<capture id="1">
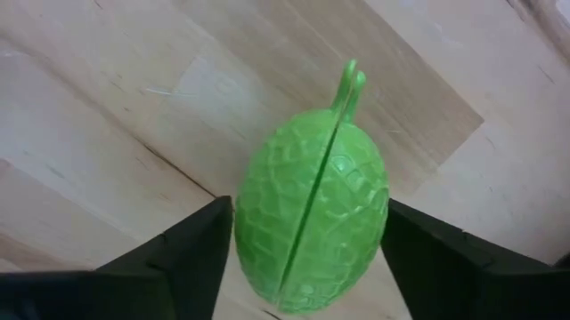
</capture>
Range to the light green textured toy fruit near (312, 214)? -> Approx. 0.075 meters.
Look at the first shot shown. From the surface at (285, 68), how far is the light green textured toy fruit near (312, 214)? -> Approx. 0.058 meters.
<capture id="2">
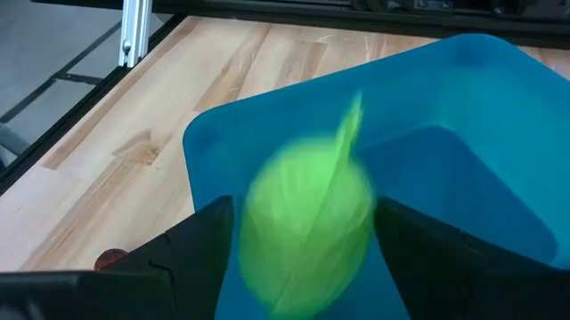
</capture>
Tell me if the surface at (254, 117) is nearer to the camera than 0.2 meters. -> Yes.
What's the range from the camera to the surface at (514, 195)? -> Approx. 0.172 meters.
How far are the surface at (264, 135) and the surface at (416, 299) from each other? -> Approx. 0.113 meters.
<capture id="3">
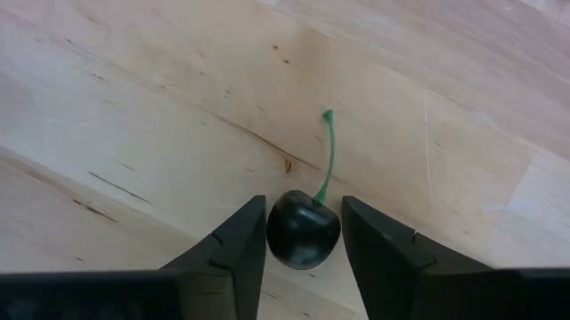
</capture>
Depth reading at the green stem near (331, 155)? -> Approx. 0.108 meters.
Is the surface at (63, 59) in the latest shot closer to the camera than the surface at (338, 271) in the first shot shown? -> No.
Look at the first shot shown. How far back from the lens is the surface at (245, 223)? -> Approx. 0.085 meters.
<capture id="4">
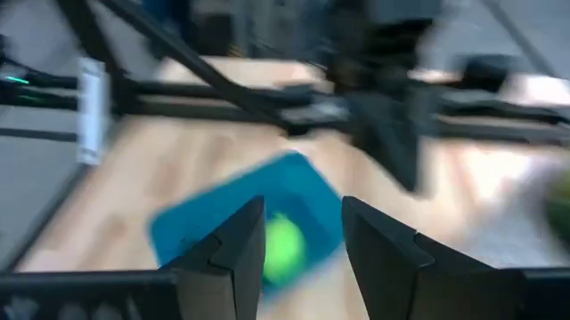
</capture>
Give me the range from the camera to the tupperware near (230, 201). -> Approx. 0.341 meters.
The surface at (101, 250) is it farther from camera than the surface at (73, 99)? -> No.
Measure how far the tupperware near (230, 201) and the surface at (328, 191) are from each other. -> Approx. 0.116 meters.
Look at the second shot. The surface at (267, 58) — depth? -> Approx. 0.285 meters.
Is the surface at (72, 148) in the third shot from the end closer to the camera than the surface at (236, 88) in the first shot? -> No.
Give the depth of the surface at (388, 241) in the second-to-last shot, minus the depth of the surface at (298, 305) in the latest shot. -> -0.224 meters.
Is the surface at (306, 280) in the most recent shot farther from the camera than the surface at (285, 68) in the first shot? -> Yes.
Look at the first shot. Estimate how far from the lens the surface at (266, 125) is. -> Approx. 0.114 meters.
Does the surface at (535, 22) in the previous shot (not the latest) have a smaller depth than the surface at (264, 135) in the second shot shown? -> Yes.
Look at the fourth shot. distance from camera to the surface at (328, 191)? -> Approx. 0.313 meters.
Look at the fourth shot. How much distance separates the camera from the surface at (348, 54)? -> Approx. 0.240 meters.
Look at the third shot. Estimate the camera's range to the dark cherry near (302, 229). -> Approx. 0.093 meters.
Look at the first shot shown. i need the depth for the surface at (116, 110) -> Approx. 0.111 meters.
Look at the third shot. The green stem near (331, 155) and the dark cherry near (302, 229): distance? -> Approx. 0.030 meters.
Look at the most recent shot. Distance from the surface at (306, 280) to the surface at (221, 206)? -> Approx. 0.126 meters.
